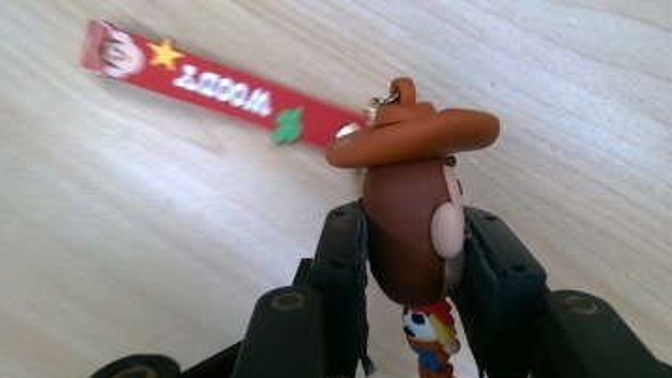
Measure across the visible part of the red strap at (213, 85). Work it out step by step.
Actual size ≈ 8.7 cm
Opposite edges: (86, 39), (334, 130)
Size in pixels = √((334 − 86)² + (130 − 39)²) = 264 px
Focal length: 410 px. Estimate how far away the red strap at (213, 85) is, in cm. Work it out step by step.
Depth = focal length × actual size ÷ size in pixels = 410 × 8.7 ÷ 264 = 13.5 cm
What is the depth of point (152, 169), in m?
0.155
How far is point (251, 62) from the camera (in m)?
0.149
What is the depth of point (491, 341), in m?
0.079
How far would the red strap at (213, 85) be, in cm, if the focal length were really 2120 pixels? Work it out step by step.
Depth = focal length × actual size ÷ size in pixels = 2120 × 8.7 ÷ 264 = 69.9 cm
